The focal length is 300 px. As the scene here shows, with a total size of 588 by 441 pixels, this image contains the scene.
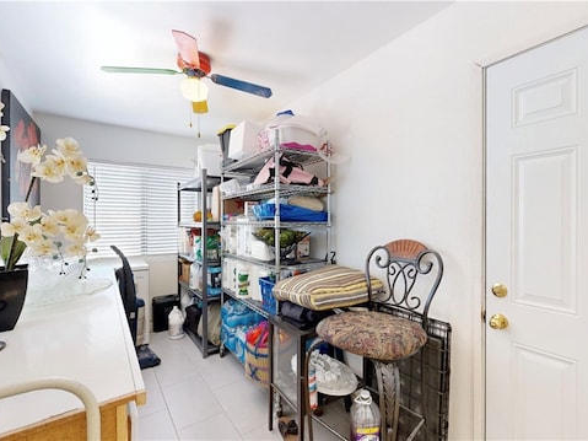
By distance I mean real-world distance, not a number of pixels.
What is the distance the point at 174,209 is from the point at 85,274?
2142 mm

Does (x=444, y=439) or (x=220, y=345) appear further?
(x=220, y=345)

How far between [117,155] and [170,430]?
2977 mm

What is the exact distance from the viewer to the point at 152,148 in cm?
391

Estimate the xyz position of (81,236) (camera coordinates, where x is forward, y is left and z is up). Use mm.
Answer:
(1218, 769, -59)

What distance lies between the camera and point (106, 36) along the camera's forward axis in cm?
191

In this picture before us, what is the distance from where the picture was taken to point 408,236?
1640 mm

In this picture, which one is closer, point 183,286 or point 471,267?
point 471,267

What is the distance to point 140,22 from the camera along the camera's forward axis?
1.76 metres

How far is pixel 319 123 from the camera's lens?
2417mm

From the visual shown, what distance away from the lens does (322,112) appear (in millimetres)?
2401

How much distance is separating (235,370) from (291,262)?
1123 millimetres

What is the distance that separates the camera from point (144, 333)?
10.6ft

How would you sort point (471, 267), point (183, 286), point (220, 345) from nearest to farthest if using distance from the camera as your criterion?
point (471, 267), point (220, 345), point (183, 286)

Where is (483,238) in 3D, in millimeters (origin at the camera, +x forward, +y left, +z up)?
(1284, -880, -86)

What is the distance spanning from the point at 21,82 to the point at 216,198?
66.1 inches

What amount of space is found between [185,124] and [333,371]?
3021mm

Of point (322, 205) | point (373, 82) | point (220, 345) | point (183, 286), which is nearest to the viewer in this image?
point (373, 82)

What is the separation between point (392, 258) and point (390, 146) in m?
0.67

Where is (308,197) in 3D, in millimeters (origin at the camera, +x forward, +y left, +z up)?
(2281, -132, 177)

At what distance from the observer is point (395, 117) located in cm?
172

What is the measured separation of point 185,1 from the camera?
5.08 feet

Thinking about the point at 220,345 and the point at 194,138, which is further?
the point at 194,138
